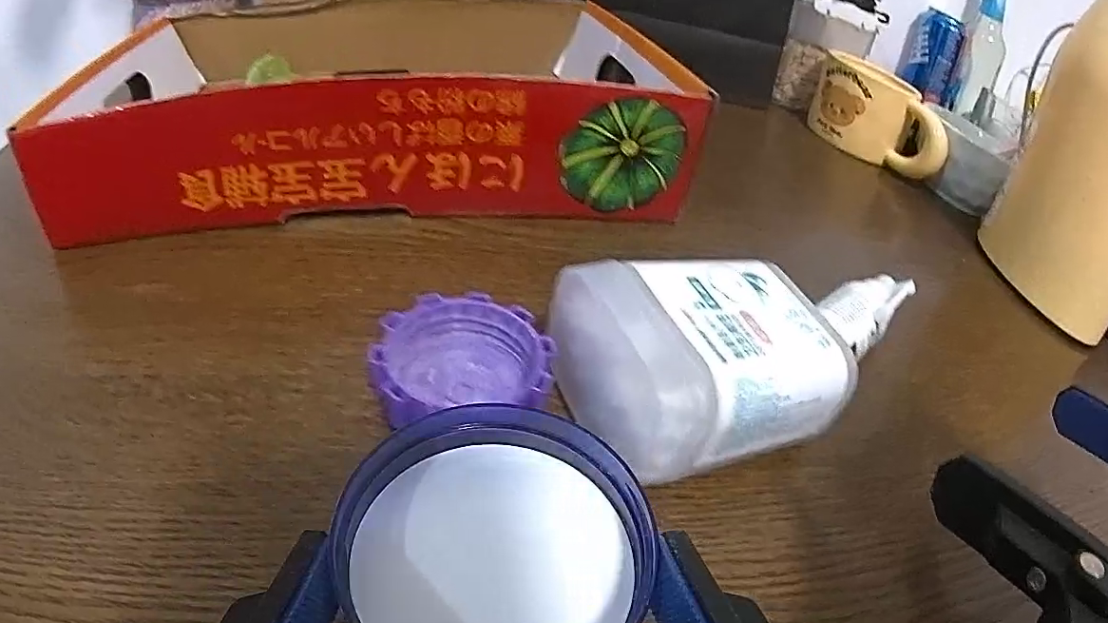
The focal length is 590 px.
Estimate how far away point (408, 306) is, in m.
0.212
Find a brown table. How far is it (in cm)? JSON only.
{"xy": [22, 450], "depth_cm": 15.2}
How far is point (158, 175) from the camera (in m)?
0.211
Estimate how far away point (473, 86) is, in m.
0.206
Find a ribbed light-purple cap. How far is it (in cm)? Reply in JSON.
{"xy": [461, 369], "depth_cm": 16.8}
